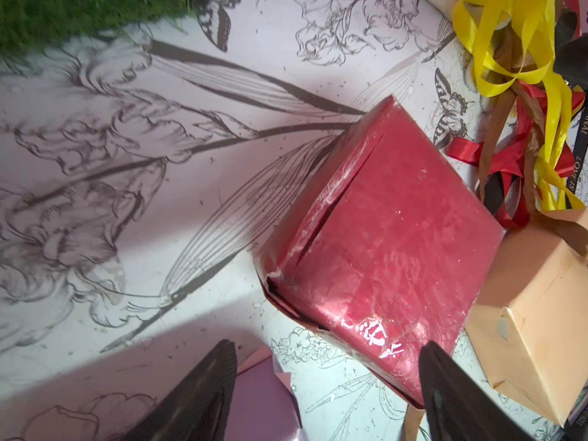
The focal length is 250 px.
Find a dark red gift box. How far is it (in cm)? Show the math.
Position in the image: (372, 261)
Edges: (331, 340), (454, 171)
Span in pixels = √((454 - 331)² + (340 - 171)²) = 209 px
Actual span ≈ 13.3 cm
Depth = focal length × actual span / span in pixels = 250 × 13.3 / 209 = 15.9 cm
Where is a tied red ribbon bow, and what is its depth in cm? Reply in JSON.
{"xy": [507, 162], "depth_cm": 30.6}
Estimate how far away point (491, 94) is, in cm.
29.3
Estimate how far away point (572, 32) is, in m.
0.364
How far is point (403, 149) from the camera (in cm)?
16.1
